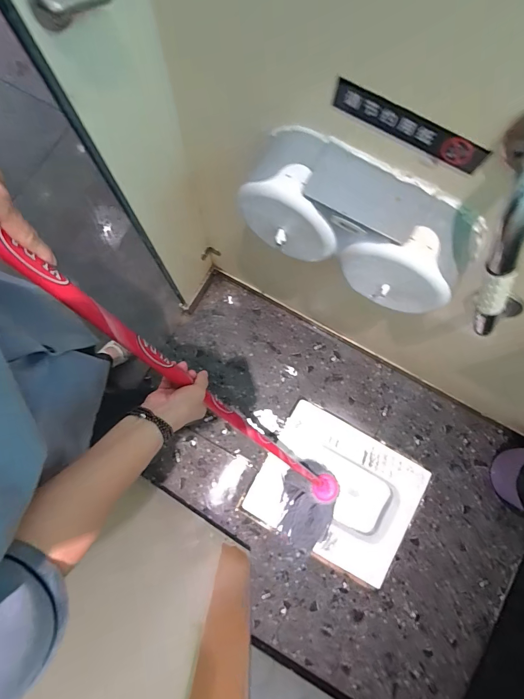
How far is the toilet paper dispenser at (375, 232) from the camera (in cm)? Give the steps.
Opposite edges: (256, 167), (459, 275)
Real size ≈ 36.1 cm
Size in the image = sqrt((459 - 256)^2 + (275 - 167)^2) = 230 px
Focal length ≈ 350 px
Depth = focal length * real size / size in the image = 350 * 36.1 / 230 = 54.9 cm
